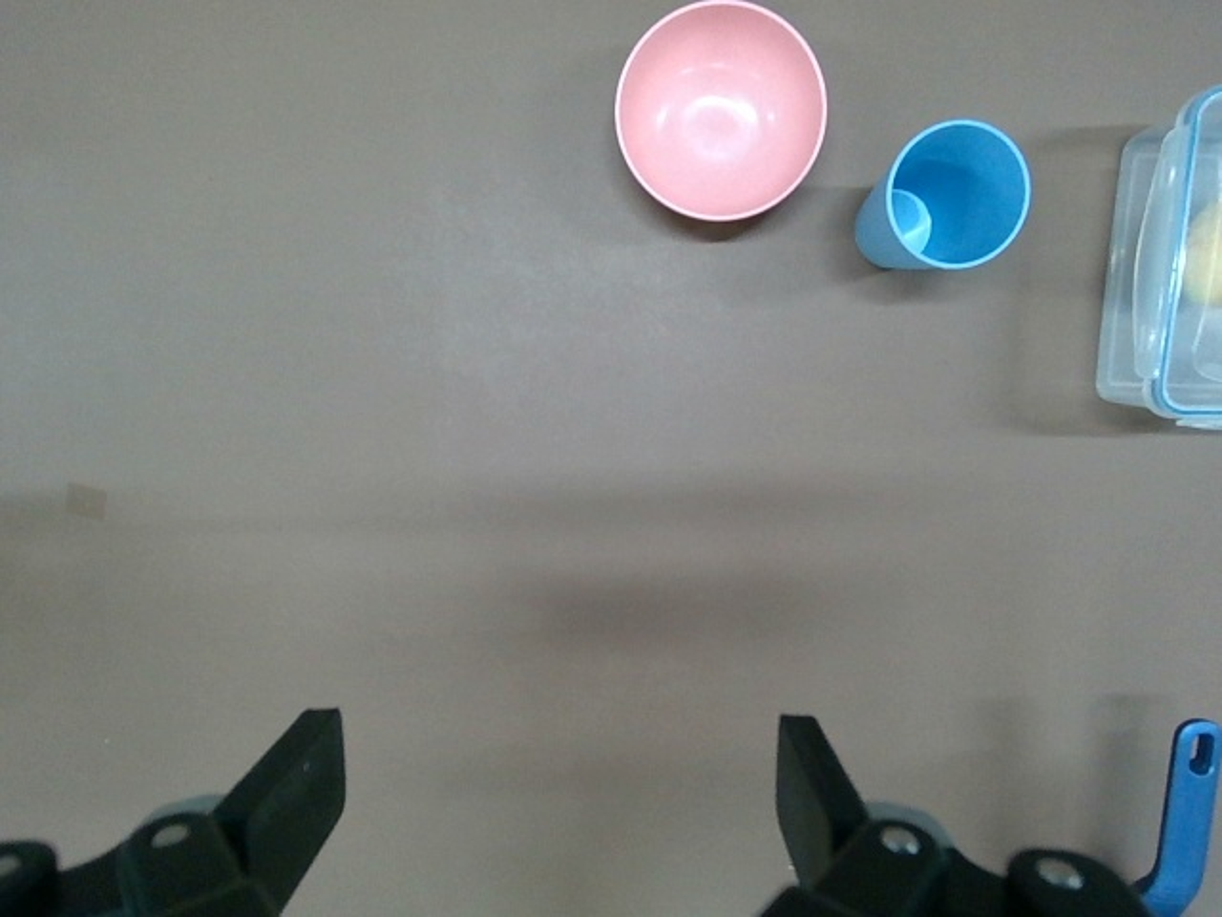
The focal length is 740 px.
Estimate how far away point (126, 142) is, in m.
0.53
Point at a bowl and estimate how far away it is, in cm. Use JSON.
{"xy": [722, 94], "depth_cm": 50.3}
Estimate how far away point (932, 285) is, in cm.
53.4
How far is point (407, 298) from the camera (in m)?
0.54
